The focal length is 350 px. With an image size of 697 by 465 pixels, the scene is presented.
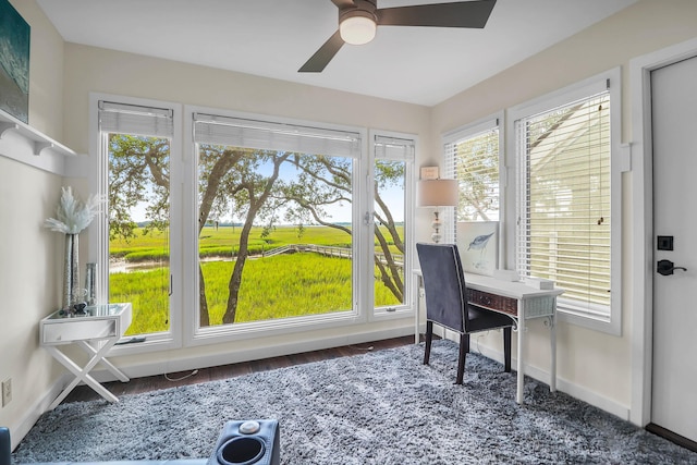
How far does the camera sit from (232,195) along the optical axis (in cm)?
324

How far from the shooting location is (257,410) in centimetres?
226

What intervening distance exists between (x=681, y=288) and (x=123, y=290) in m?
3.78

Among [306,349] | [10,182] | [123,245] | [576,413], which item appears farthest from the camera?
[306,349]

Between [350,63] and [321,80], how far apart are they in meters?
0.42

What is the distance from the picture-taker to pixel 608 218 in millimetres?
2281

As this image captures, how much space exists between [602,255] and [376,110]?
241 cm

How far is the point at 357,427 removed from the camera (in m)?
2.07

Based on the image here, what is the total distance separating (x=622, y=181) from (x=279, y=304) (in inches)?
114

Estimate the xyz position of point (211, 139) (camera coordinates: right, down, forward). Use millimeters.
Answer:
(-1166, -790, 2969)

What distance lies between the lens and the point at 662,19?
78.0 inches

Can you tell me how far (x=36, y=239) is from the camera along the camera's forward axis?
2180 mm

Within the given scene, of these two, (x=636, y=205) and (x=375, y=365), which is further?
(x=375, y=365)

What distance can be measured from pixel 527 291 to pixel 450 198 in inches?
47.4

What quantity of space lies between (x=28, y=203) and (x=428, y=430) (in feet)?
8.89

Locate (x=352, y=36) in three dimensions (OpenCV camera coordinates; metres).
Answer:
(0.02, -1.03, 1.83)

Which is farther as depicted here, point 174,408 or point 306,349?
point 306,349

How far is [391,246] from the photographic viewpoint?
3.93 meters

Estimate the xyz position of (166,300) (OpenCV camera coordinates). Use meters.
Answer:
(-1.51, 0.56, 2.88)

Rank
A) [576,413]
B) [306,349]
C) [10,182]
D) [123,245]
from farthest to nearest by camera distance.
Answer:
[306,349]
[123,245]
[576,413]
[10,182]

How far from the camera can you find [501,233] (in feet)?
9.93

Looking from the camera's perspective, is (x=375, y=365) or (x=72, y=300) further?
(x=375, y=365)

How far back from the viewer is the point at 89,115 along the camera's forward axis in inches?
103
